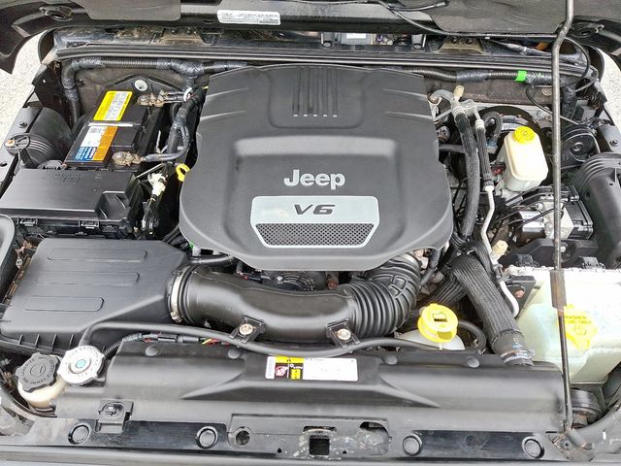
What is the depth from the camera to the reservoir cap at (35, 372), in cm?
72.6
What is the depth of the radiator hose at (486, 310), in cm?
84.7
